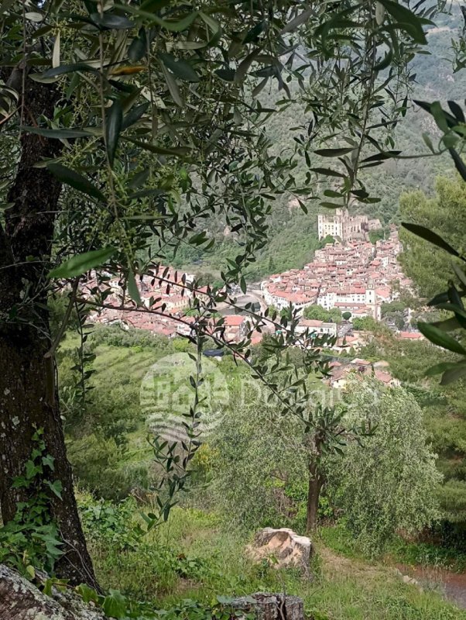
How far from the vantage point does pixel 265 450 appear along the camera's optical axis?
980 centimetres

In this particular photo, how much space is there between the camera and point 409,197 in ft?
38.3

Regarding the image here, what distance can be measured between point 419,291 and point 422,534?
14.6 feet

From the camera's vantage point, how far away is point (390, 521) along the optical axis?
9.34m

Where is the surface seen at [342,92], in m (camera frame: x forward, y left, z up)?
(1.13, -0.20, 0.40)

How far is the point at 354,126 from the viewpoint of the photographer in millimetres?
999

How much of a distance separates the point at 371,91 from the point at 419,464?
9.29 metres

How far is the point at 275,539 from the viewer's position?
707cm

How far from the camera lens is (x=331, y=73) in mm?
1157

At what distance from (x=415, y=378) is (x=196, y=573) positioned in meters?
8.90

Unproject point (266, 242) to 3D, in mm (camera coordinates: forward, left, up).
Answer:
(1508, -83, 166)

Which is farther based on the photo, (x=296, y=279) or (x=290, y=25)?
(x=296, y=279)

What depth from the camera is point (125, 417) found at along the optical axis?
354 inches

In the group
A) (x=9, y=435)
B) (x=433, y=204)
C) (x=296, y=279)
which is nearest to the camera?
(x=9, y=435)

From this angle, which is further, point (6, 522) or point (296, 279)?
point (296, 279)

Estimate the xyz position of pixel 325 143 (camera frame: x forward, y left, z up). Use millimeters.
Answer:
(1356, -206, 370)

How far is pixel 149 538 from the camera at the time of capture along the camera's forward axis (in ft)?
13.9

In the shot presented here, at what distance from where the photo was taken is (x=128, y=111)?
1.83 ft

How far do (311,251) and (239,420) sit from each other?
14.0 meters

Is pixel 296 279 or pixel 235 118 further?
pixel 296 279

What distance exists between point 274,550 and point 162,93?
6.69 meters

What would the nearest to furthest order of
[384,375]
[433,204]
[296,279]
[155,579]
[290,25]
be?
[290,25] → [155,579] → [433,204] → [384,375] → [296,279]

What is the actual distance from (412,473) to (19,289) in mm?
8697
